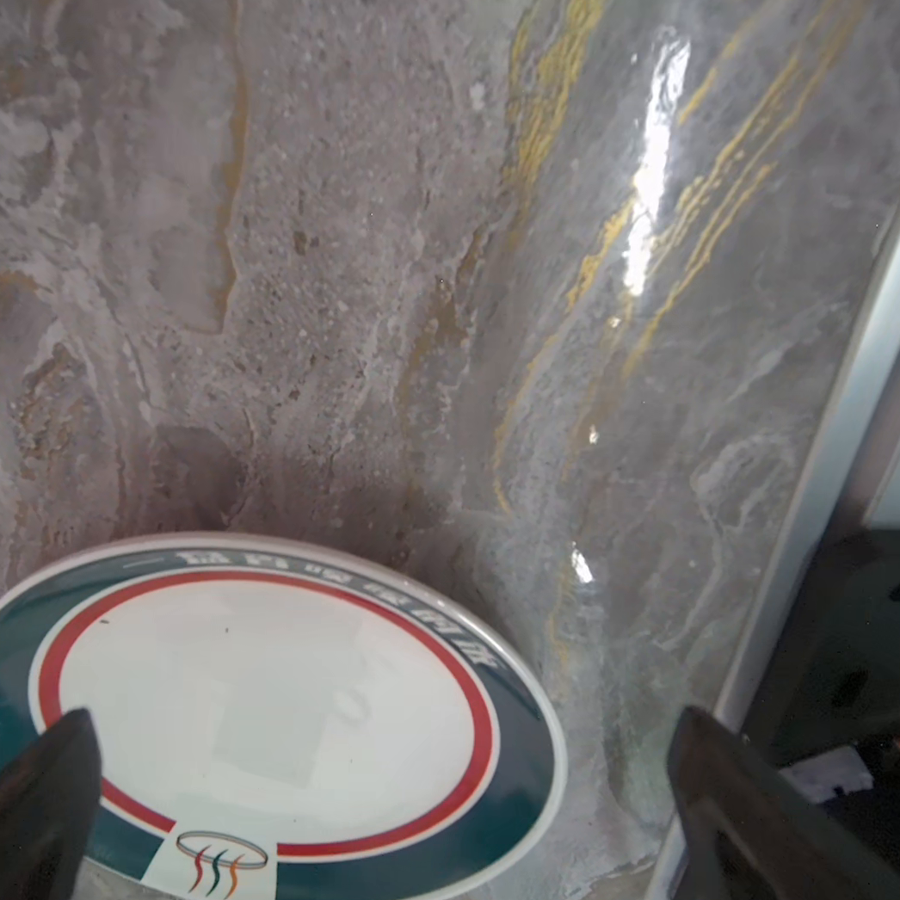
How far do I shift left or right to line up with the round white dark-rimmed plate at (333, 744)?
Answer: Left 1.4 cm
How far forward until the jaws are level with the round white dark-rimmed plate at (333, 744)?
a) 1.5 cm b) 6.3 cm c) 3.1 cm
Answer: b
